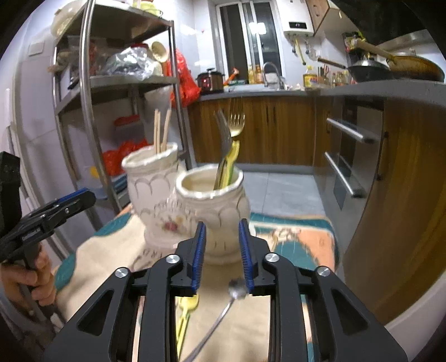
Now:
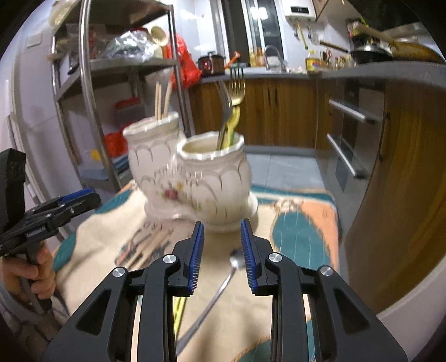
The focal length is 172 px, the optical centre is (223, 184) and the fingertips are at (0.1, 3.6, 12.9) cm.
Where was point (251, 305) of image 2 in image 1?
[249, 333]
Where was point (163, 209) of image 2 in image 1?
[162, 238]
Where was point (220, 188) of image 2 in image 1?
[219, 225]
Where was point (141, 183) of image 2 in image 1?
[140, 214]
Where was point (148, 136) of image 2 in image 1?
[147, 170]
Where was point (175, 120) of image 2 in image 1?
[174, 153]
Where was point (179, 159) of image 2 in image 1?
[179, 195]
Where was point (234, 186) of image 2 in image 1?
[233, 223]
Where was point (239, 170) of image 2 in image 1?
[238, 206]
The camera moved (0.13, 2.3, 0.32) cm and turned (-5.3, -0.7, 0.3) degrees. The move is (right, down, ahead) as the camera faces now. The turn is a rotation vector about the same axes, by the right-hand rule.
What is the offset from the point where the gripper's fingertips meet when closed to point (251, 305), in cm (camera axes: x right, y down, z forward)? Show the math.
Same point in image 1: (249, 333)
Lens distortion: too large to triangulate
Depth by eye ≈ 14.0 cm
Right of the camera ≈ 2.9 cm
Down from the camera ≈ 12.3 cm
Offset = (right, down, depth) − fingertips = (2.9, 12.3, 14.0) − (0.1, 3.6, 12.9) = (2.8, 8.7, 1.1) cm
Is that point where the fingertips would close? no
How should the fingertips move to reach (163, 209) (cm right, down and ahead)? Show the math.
Same point in image 1: (162, 238)
Lens distortion: too large to triangulate
Depth by eye ≈ 24.3 cm
Right of the camera ≈ -8.9 cm
Down from the camera ≈ 3.8 cm
Offset = (right, down, depth) − fingertips = (-8.9, 3.8, 24.3) − (0.1, 3.6, 12.9) = (-9.0, 0.2, 11.4) cm
Is that point where the fingertips would close? no
